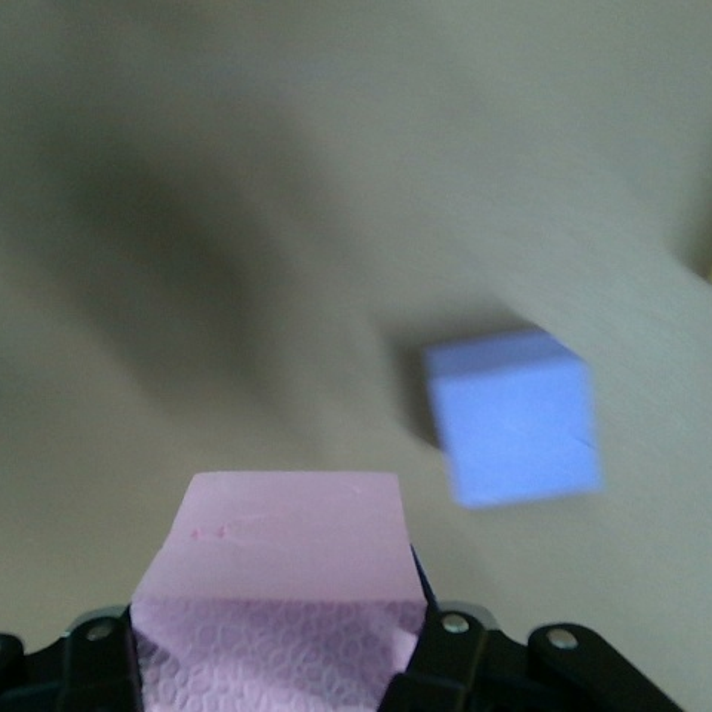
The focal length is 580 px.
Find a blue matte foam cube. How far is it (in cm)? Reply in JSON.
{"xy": [512, 404], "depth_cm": 23.3}
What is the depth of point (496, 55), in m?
0.255
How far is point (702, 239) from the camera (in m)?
0.265
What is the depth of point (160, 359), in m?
0.310
